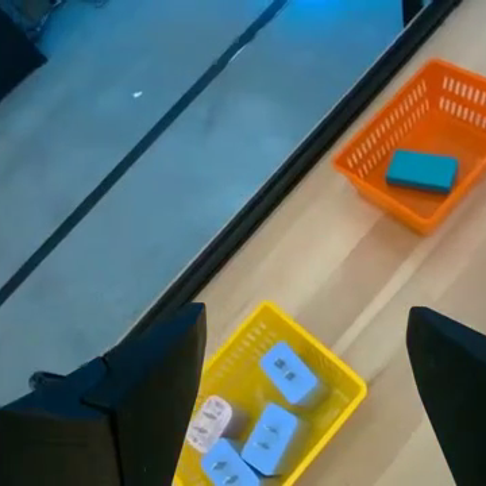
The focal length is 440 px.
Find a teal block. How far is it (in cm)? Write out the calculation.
Pixel: (423, 170)
Edge pixels: (387, 166), (455, 176)
Span in the image = sqrt((455 - 387)^2 + (176 - 166)^2) = 69 px
Physical span: about 6.3 cm
Depth = focal length * physical span / span in the image = 440 * 6.3 / 69 = 40.2 cm
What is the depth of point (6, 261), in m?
1.844
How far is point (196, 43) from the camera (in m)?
2.092
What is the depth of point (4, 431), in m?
0.039
